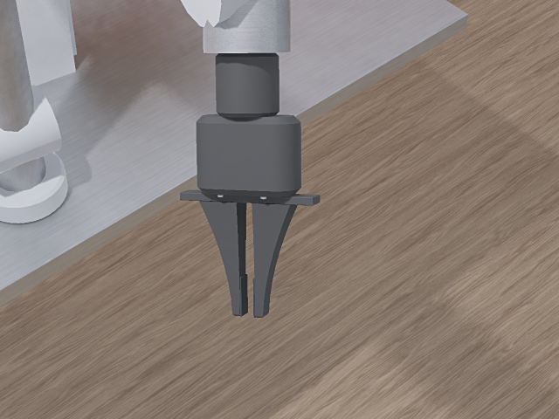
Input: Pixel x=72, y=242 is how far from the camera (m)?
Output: around 1.39 m
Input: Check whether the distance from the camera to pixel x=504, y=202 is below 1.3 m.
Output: no
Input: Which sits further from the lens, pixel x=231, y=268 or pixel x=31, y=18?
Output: pixel x=31, y=18
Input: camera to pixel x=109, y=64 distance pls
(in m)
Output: around 1.62 m
